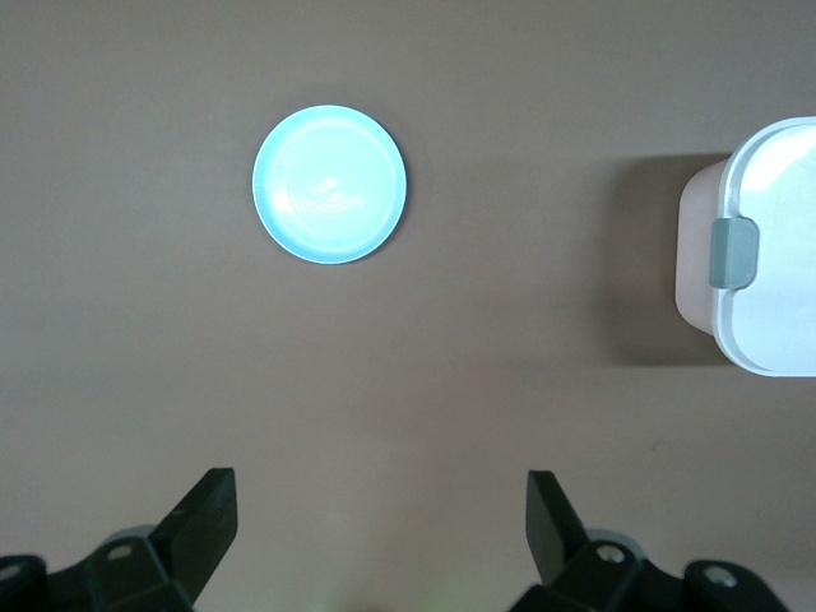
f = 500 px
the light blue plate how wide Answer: 18.6 centimetres wide.
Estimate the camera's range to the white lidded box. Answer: Maybe 44.2 centimetres.
